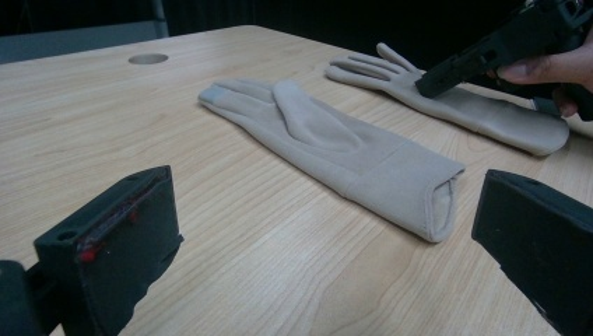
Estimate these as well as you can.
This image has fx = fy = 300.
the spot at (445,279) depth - 15.2 cm.
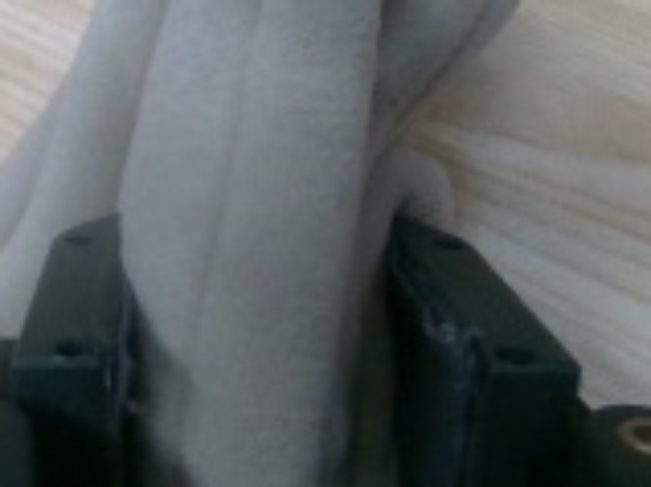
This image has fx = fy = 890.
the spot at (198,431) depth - 7.9 cm.
